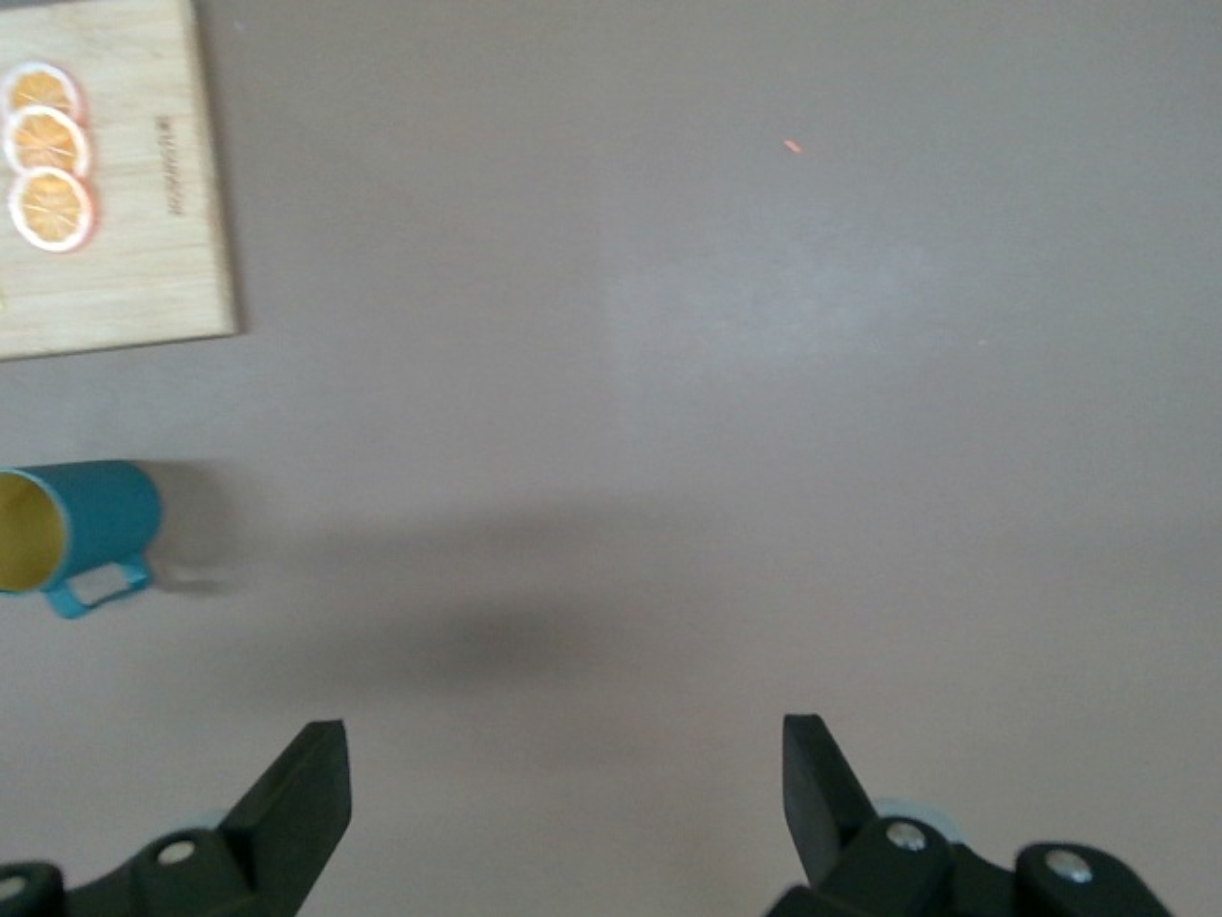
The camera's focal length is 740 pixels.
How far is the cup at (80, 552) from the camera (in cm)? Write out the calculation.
Physical size ≈ 10.3 cm
Edge pixels: (80, 463), (80, 616)
Apparent size = 616 - 463 = 153 px
Depth = focal length * physical size / apparent size = 740 * 10.3 / 153 = 49.8 cm
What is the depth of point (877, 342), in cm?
52.8
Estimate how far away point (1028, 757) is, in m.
0.549
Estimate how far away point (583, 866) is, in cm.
57.0
